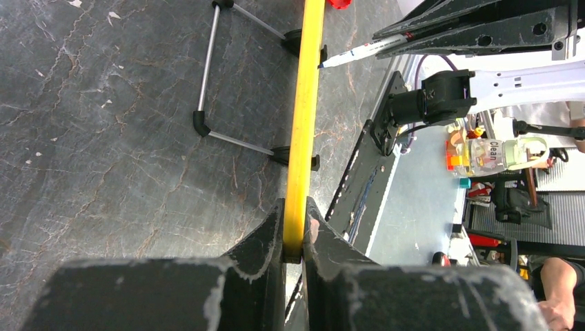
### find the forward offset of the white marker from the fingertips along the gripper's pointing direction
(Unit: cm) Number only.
15.5

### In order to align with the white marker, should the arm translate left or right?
right

